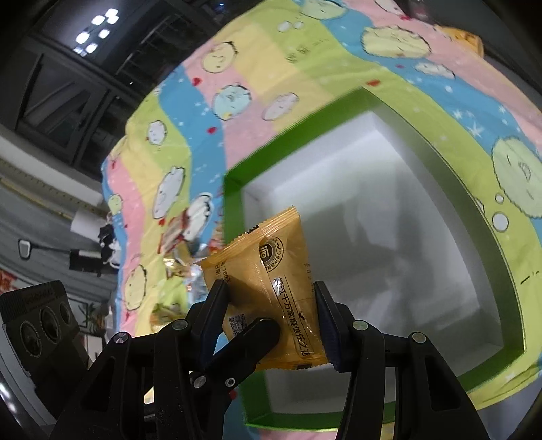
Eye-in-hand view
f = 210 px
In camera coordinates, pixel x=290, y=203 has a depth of 257 millimeters.
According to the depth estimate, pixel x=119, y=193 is 600 millimeters from the camera.
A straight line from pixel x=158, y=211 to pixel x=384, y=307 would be 565 millimeters long.
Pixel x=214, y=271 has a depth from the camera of 125 millimeters.
